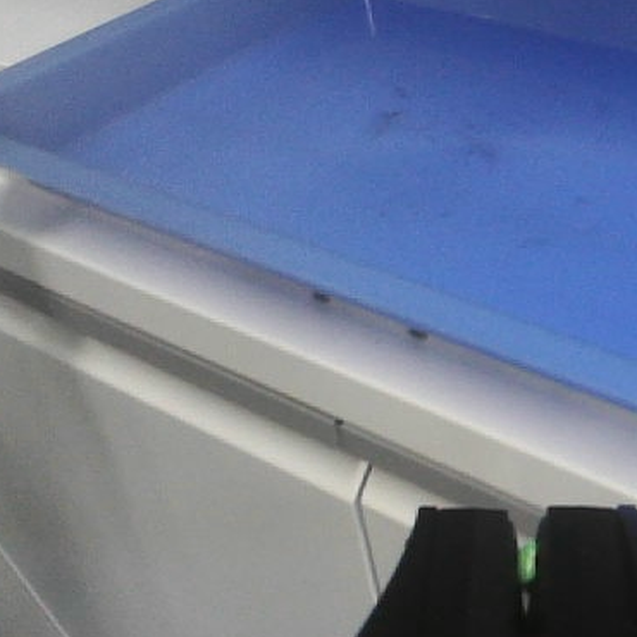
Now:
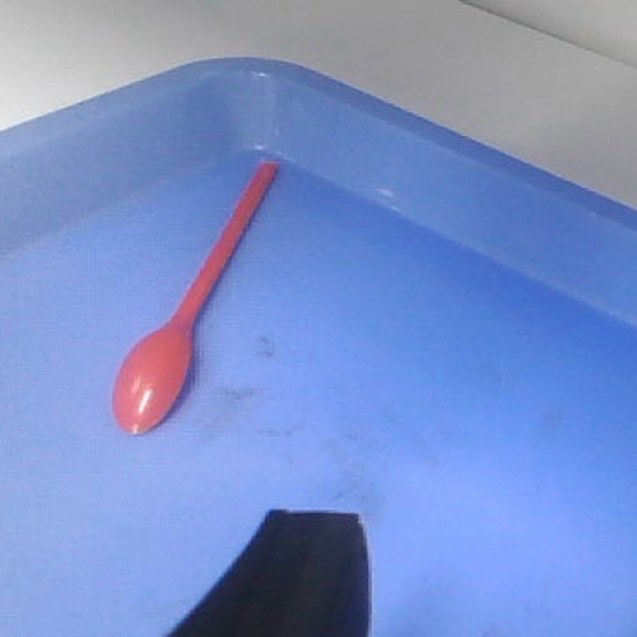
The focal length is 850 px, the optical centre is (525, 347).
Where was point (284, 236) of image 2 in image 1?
[398, 38]
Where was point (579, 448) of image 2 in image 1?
[624, 122]
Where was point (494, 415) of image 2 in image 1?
[563, 112]
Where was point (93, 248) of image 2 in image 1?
[275, 50]
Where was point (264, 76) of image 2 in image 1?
out of view
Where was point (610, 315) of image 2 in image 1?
out of view
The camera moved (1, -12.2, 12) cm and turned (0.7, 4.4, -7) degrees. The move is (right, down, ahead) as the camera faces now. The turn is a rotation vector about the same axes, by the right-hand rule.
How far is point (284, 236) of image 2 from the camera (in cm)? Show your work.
Same point in image 1: (398, 38)
Lens distortion: small
With the camera's turn undone = (398, 38) rotated by (-0.7, -4.4, 7) degrees = (370, 29)
Shift in y = 29 - 236 = -207 px
Pixels from centre = 29 - 347 = -318 px
Depth = (focal length · move down - pixels from centre · move ahead) / shift = (850 · (-12.2) - (-318) · 12) / (-207) = (-10370 - (-3816)) / (-207) = -6554 / (-207) = 31.7 cm
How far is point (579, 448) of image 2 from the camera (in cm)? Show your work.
Same point in image 1: (624, 122)
Lens distortion: small
With the camera's turn undone = (624, 122) rotated by (-0.7, -4.4, 7) degrees = (584, 144)
Shift in y = 144 - 448 = -304 px
Pixels from centre = 144 - 347 = -203 px
Depth = (focal length · move down - pixels from centre · move ahead) / shift = (850 · (-12.2) - (-203) · 12) / (-304) = (-10370 - (-2436)) / (-304) = -7934 / (-304) = 26.1 cm
